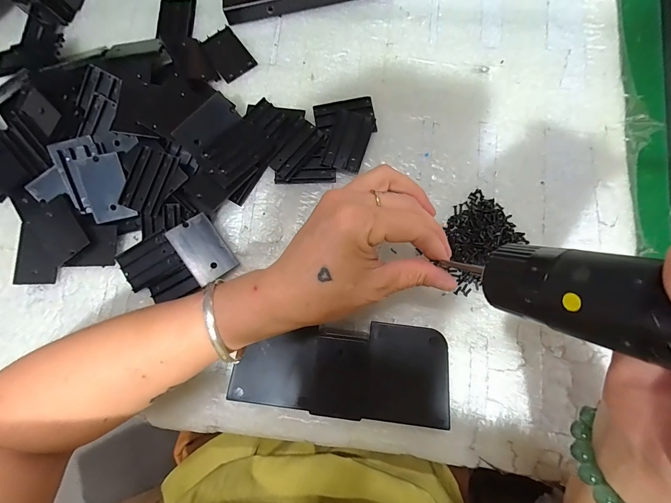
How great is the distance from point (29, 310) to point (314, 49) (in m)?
0.35

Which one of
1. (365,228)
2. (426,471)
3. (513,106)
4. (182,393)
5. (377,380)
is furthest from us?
(426,471)

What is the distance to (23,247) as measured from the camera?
0.30 meters

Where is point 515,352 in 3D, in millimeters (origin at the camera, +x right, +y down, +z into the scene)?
(144, 81, 266)

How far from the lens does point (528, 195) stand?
289 millimetres

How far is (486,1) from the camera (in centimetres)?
32.4

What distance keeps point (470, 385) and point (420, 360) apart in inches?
2.01

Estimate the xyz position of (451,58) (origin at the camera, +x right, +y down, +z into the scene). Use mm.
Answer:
(110, -183, 316)

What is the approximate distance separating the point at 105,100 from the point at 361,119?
0.739 feet

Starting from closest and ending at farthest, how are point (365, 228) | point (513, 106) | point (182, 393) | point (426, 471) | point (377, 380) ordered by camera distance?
point (365, 228) → point (377, 380) → point (182, 393) → point (513, 106) → point (426, 471)

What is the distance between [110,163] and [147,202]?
4.9 cm

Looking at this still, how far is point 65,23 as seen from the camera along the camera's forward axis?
1.122 ft

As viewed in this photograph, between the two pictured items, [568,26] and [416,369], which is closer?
[416,369]

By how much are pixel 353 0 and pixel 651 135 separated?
305 mm

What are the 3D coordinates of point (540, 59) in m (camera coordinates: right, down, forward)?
(0.191, -0.178, 0.310)

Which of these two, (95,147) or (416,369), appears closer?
(416,369)

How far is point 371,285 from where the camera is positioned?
0.639ft

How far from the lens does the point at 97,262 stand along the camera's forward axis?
0.970 ft

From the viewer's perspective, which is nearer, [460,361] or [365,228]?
[365,228]

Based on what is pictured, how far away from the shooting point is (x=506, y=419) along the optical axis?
25.8cm

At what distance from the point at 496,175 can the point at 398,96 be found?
0.12m

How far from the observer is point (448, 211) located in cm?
29.1

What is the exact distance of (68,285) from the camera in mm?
298
